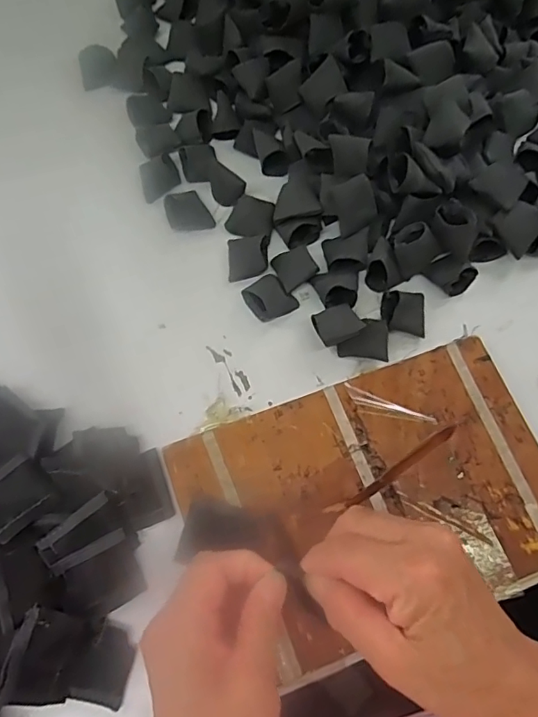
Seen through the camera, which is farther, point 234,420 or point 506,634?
point 234,420

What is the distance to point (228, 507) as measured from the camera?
1.235 ft

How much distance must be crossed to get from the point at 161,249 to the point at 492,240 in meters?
0.30

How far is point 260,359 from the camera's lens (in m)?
0.43

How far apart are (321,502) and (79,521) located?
0.571 feet

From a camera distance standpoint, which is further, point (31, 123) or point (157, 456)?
point (31, 123)

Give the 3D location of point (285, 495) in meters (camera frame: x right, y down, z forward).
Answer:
(0.013, 0.102, 0.381)

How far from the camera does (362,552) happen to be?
0.23 metres

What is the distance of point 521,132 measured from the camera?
1.610 feet

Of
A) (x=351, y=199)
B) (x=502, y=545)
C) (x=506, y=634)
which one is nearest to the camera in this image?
(x=506, y=634)

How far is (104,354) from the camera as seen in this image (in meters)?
0.43

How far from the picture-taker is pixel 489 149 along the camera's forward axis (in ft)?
1.56

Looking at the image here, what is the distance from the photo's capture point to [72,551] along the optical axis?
0.35 m

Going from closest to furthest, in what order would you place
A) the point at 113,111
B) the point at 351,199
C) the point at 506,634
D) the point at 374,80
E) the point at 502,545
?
1. the point at 506,634
2. the point at 502,545
3. the point at 351,199
4. the point at 374,80
5. the point at 113,111

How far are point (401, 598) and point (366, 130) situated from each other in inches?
15.86

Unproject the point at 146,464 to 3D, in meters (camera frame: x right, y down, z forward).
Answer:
(-0.093, 0.081, 0.392)

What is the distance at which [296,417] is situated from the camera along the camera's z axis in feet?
1.32

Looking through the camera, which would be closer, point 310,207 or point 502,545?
point 502,545

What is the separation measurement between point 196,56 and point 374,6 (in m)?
0.18

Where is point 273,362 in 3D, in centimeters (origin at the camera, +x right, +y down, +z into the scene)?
(0.4, 0.3, 43.3)

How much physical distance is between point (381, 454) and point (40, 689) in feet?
0.91

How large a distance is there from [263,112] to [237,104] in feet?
0.09

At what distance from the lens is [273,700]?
22.3 cm
